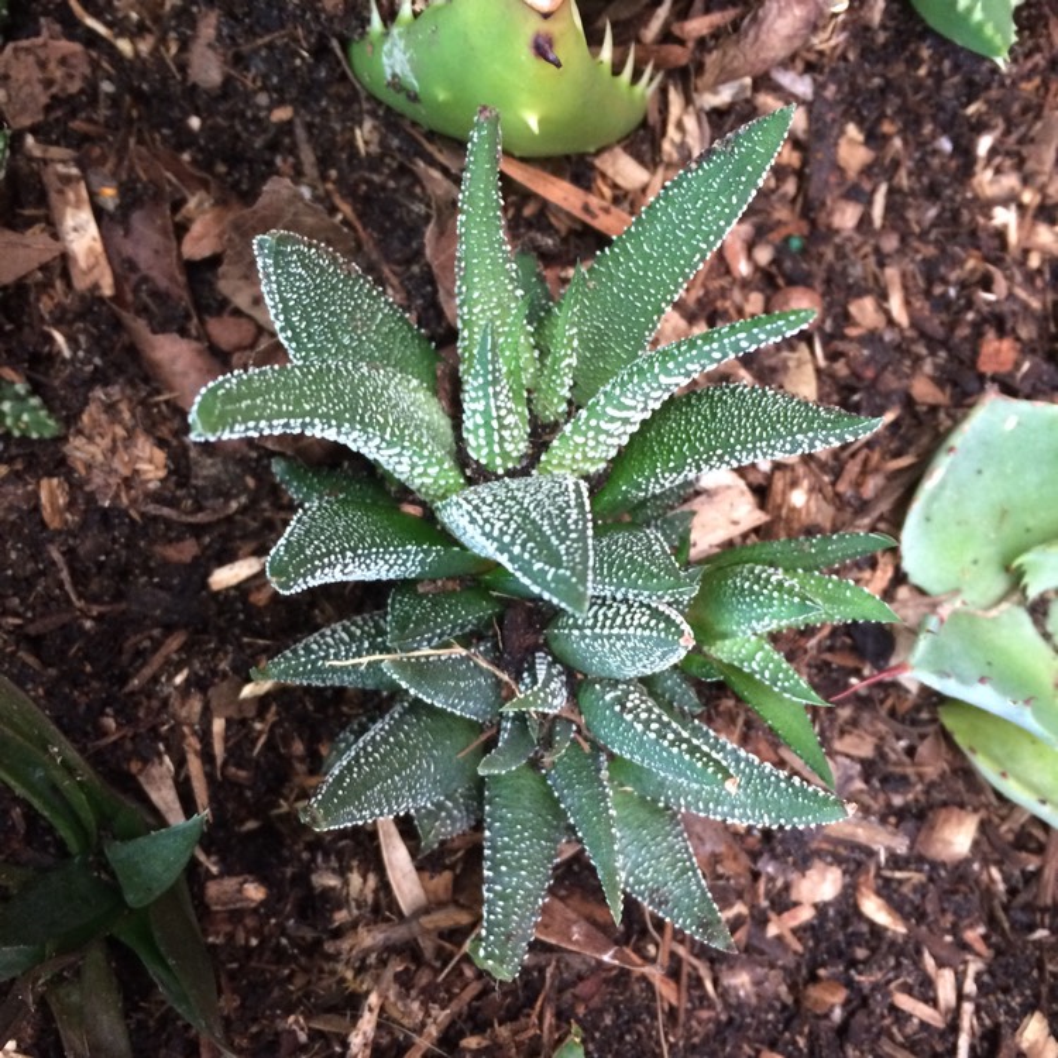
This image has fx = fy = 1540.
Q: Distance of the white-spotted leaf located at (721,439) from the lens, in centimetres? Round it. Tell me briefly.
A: The z-distance from the camera to the white-spotted leaf located at (721,439) is 27cm.
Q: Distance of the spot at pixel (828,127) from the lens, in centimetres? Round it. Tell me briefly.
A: The z-distance from the camera to the spot at pixel (828,127) is 36cm.
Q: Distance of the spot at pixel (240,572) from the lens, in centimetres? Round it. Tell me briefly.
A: The z-distance from the camera to the spot at pixel (240,572) is 32cm.
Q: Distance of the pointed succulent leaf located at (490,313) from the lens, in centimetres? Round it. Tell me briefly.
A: The z-distance from the camera to the pointed succulent leaf located at (490,313) is 28cm.
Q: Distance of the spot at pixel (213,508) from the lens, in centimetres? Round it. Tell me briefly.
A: The z-distance from the camera to the spot at pixel (213,508) is 32cm.
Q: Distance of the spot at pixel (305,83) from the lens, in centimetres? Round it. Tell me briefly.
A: The z-distance from the camera to the spot at pixel (305,83) is 33cm.
